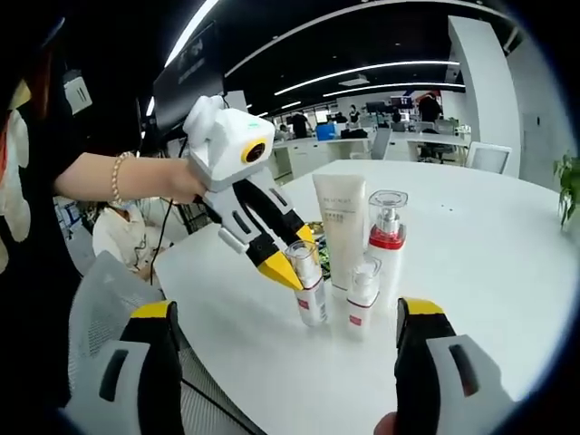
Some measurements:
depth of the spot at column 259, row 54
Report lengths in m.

2.672

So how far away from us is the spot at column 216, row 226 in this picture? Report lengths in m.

0.643

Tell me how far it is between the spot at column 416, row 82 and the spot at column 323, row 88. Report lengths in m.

2.750

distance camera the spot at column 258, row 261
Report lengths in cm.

17.5

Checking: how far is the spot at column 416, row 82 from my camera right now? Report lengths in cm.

334.6

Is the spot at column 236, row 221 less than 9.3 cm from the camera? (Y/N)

N

